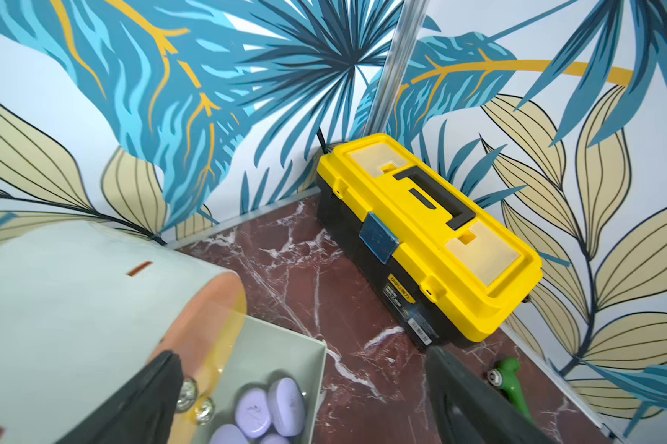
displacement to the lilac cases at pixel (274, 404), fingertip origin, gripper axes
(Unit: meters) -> Left: 0.04 m, down: 0.27 m, forward: 0.13 m
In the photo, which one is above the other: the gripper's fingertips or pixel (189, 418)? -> The gripper's fingertips
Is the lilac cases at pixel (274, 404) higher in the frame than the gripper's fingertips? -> No
